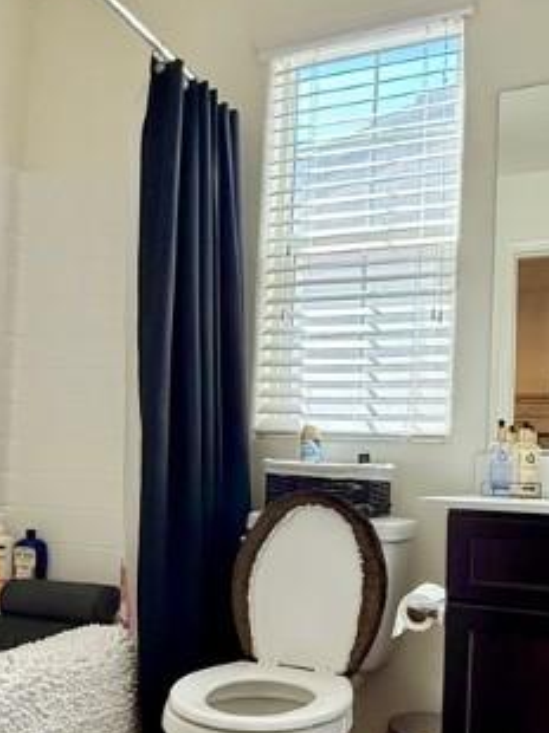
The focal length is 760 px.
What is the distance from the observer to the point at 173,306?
2.10 metres

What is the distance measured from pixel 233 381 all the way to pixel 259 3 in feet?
4.19

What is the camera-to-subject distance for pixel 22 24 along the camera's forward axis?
302 centimetres

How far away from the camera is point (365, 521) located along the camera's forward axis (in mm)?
1895

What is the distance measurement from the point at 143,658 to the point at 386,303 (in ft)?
4.07

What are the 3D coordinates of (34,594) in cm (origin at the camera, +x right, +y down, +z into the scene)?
(-71, 69, 218)

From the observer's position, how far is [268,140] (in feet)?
8.44

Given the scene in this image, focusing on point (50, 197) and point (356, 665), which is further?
point (50, 197)

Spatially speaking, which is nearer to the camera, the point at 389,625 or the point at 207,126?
the point at 389,625

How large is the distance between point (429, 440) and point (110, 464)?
108 centimetres

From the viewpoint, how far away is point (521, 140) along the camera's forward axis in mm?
2185

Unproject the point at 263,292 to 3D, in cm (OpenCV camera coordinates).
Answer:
(-3, -22, 251)

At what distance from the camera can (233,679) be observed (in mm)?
1729

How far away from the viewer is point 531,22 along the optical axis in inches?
88.6

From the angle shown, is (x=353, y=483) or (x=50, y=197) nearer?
(x=353, y=483)

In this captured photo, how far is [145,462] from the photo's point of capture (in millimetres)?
2009

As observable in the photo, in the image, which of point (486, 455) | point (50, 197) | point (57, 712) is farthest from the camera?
point (50, 197)

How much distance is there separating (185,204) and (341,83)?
70cm

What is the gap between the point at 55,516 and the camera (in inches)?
101

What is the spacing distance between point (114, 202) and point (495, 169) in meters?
1.27

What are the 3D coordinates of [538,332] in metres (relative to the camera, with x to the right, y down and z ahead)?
(0.72, -0.08, 2.06)

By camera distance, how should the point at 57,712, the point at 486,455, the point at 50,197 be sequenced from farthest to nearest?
1. the point at 50,197
2. the point at 486,455
3. the point at 57,712

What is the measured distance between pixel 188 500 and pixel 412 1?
1613mm
